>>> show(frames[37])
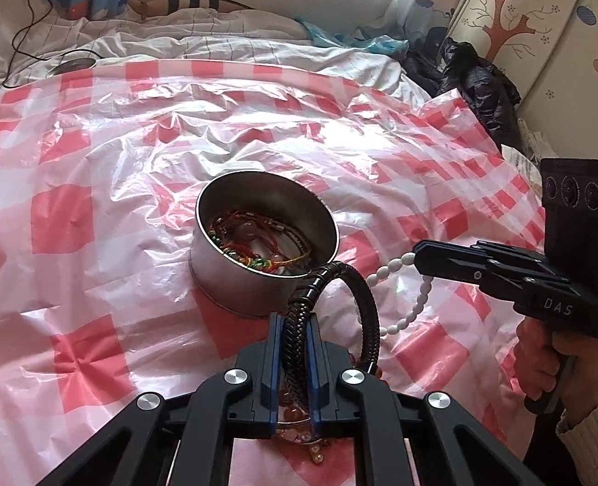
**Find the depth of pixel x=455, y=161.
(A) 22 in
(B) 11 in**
A

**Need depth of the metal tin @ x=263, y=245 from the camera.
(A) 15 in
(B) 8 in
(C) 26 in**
B

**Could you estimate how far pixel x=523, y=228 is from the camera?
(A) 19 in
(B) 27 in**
A

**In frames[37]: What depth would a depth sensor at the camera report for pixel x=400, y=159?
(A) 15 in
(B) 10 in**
A

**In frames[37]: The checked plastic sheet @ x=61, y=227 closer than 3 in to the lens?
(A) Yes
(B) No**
B

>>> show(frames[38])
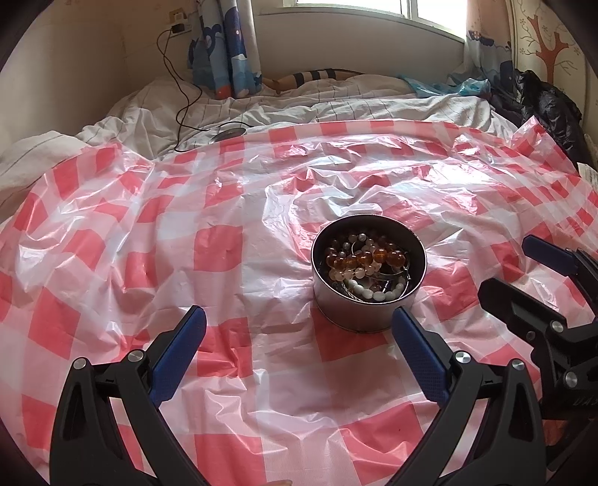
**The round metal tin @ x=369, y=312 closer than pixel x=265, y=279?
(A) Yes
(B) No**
A

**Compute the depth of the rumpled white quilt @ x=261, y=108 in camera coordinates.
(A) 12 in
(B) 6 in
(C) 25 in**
C

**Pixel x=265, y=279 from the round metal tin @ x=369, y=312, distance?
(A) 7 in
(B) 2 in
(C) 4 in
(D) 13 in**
C

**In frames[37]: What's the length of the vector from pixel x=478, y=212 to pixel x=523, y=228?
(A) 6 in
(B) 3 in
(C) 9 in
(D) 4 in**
C

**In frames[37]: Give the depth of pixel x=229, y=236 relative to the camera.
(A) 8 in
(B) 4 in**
A

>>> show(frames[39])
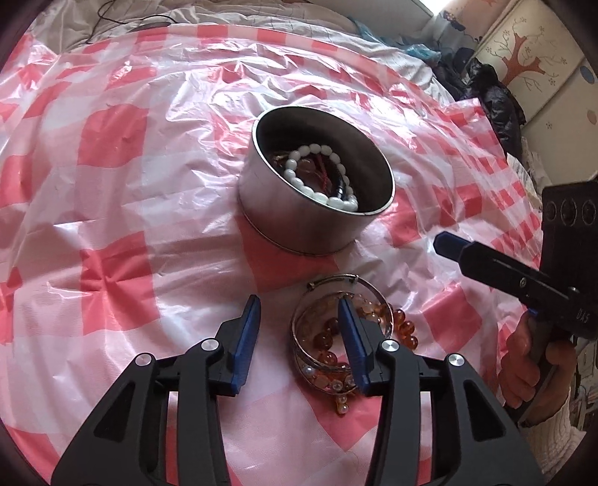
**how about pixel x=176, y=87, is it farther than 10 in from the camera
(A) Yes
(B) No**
B

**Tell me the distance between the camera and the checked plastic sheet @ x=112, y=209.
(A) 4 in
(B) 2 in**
A

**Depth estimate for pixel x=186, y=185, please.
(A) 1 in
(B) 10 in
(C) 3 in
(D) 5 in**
D

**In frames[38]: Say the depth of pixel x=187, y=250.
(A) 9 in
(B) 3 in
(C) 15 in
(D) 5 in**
A

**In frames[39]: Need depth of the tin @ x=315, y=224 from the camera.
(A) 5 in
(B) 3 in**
A

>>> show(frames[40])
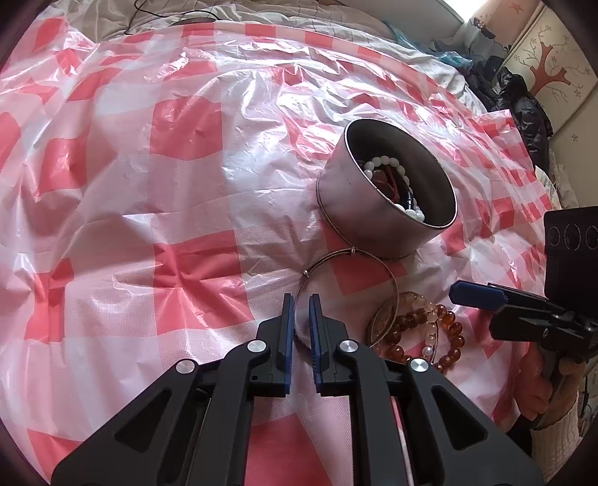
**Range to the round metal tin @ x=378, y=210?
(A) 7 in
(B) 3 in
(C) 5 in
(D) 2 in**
C

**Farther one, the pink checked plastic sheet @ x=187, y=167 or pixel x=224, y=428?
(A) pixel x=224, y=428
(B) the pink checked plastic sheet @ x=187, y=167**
B

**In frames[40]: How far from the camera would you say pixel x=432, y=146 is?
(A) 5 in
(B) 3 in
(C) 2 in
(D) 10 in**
D

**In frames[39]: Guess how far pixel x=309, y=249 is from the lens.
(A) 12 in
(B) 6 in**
B

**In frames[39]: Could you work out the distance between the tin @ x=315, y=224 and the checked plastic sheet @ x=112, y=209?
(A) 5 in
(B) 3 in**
A

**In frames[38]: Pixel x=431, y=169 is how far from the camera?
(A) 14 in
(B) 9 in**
A

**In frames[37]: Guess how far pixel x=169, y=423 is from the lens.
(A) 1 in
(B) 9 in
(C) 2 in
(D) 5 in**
C

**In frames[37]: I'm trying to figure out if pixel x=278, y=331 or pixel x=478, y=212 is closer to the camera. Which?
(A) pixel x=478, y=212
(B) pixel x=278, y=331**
B

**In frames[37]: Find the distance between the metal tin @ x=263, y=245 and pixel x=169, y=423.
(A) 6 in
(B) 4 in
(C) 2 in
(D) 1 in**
A

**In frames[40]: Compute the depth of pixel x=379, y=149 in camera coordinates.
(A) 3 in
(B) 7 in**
B

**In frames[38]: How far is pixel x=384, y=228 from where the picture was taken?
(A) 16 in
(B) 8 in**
B

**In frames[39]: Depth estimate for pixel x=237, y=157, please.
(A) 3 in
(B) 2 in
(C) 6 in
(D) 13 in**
C

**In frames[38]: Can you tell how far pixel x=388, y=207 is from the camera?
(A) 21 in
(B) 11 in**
B

